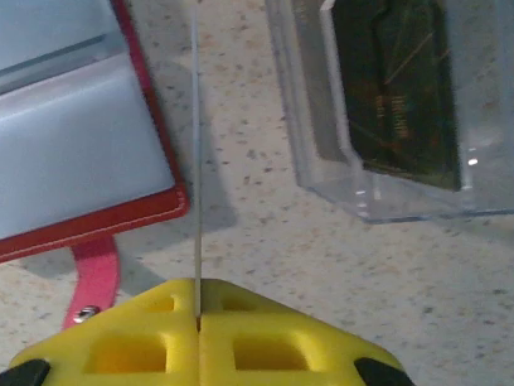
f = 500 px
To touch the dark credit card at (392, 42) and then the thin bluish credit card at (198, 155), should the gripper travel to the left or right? left
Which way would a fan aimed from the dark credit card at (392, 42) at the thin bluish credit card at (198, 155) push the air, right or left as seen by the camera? left
